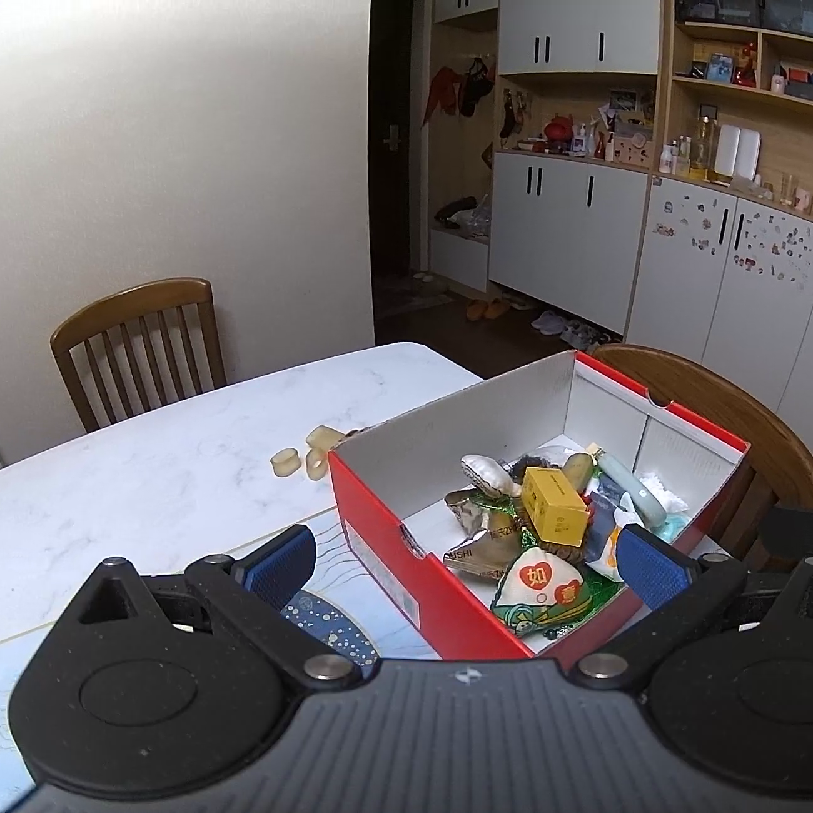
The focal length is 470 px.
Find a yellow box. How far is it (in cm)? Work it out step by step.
Position in the image: (560, 515)
Edges: (530, 518), (578, 495)
Span in the image = sqrt((578 - 530)**2 + (518 - 495)**2) = 53 px
True span ~ 4.0 cm
Depth = focal length * true span / span in the image = 470 * 4.0 / 53 = 35.5 cm
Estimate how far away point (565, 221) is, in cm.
219.2
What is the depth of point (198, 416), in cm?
54.5
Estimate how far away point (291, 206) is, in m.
1.15
